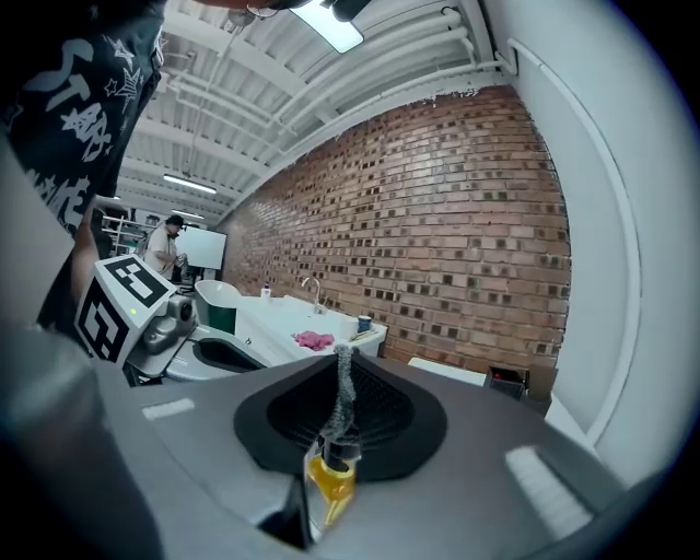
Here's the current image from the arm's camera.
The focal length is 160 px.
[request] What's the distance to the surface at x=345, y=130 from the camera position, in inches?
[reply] 49.1
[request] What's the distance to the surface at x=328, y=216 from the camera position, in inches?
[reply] 48.3
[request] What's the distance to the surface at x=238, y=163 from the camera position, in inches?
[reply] 82.1
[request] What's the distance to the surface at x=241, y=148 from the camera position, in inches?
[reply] 76.9
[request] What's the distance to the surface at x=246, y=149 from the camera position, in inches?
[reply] 78.6
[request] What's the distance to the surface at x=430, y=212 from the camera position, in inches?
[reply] 30.1
